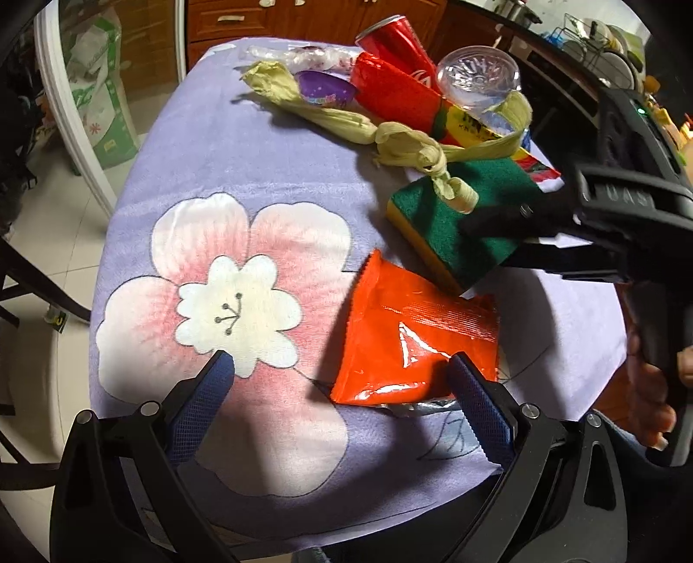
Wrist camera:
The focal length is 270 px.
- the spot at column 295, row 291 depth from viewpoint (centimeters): 13.6
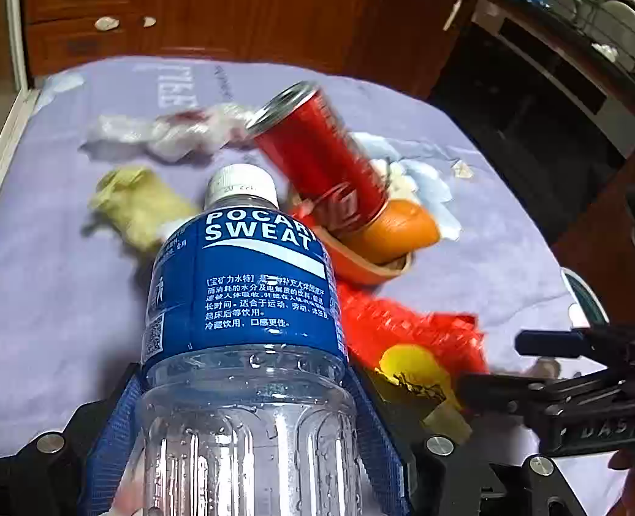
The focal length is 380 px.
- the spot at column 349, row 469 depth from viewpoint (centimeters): 8.6
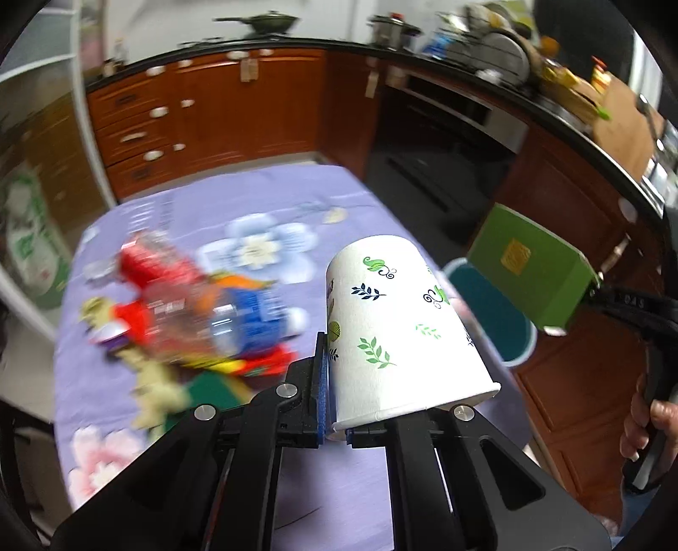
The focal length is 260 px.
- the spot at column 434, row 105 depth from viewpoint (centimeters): 64.3
